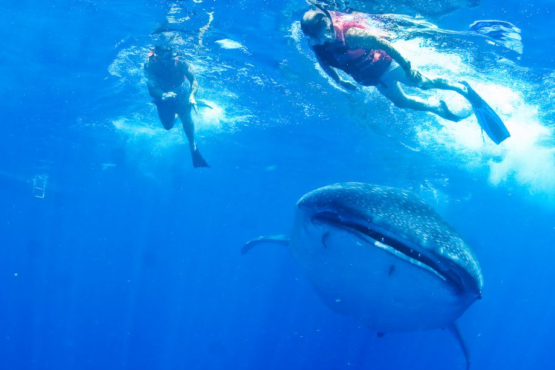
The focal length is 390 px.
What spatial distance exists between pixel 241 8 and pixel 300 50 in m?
2.56

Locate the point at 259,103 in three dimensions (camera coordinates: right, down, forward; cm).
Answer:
(-84, -374, 1797)

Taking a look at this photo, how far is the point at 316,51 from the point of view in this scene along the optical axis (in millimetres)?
7446

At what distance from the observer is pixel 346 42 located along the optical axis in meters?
7.43

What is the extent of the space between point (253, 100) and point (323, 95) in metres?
3.57

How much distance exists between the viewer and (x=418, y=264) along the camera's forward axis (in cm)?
435

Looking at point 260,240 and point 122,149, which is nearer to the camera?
point 260,240

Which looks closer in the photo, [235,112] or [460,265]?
[460,265]

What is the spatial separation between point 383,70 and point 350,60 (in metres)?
1.28

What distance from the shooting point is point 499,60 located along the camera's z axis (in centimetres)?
1082

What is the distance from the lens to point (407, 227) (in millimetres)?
4612

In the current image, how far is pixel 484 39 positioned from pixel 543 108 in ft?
18.7

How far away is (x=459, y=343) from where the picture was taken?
9.34m

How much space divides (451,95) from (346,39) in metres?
7.79

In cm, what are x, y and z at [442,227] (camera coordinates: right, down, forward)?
(239, 62, 573)

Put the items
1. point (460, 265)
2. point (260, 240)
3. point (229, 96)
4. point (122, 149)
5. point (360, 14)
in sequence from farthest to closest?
point (122, 149) → point (229, 96) → point (260, 240) → point (360, 14) → point (460, 265)

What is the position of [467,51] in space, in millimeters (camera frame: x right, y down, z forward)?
(5123, -3590, 10672)

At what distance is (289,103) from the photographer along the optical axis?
56.7 feet

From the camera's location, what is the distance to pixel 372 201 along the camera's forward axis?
519 centimetres

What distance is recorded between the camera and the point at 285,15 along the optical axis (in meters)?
10.2

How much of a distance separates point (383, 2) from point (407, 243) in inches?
254

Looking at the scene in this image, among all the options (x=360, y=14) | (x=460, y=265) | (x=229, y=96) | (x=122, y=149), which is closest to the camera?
(x=460, y=265)

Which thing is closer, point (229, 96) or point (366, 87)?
point (366, 87)
